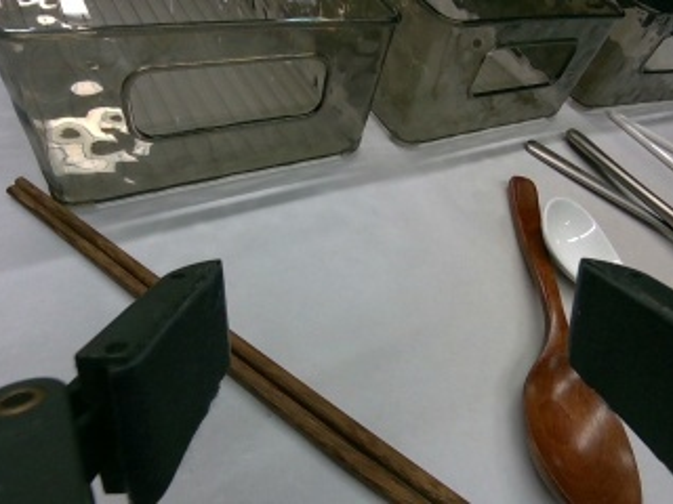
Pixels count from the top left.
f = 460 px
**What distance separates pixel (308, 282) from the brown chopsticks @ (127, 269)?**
71 millimetres

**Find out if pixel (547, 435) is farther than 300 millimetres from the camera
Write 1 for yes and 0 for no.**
0

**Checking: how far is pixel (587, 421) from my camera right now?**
158 millimetres

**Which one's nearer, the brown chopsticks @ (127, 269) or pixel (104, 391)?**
Pixel (104, 391)

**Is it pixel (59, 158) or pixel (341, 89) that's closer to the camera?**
Pixel (59, 158)

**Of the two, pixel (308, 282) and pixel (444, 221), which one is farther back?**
Pixel (444, 221)

